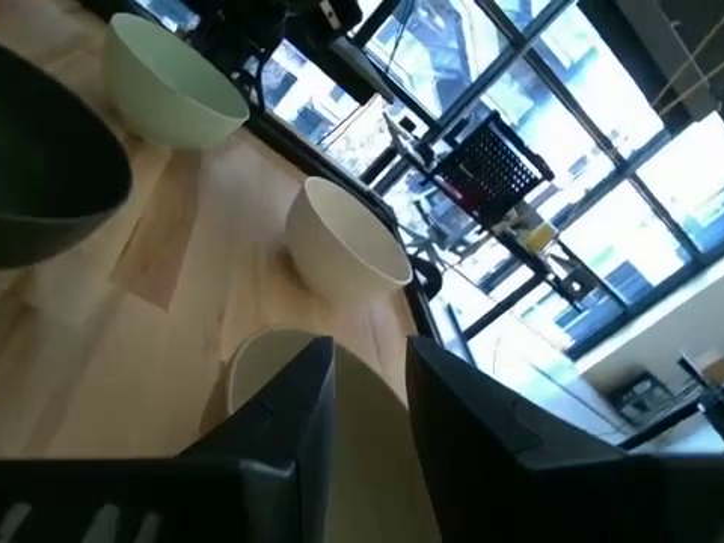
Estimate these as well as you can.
Need the farther of the point at (249, 257) and the point at (590, 426) from the camera. Answer in JSON.
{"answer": "point at (590, 426)"}
Out of the point at (317, 110) and the point at (469, 183), which one is the farther away? Answer in JSON.
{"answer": "point at (317, 110)"}
How much more distant than the point at (141, 483) is the point at (151, 228)? Measure in cm. Roughly is fine. Answer in JSON.
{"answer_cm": 35}
